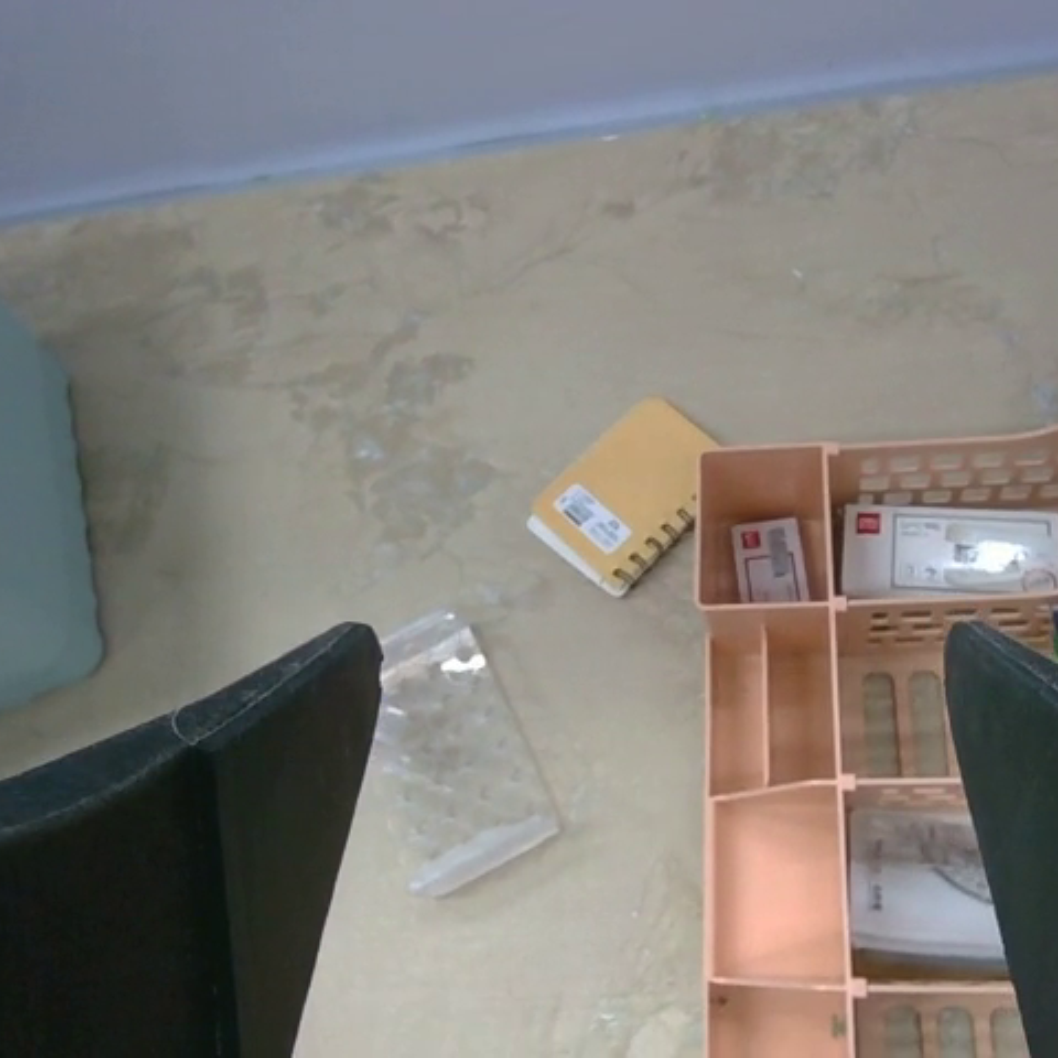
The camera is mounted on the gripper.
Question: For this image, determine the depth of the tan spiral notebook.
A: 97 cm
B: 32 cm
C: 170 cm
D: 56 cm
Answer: D

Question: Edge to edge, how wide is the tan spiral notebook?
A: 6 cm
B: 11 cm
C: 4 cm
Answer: B

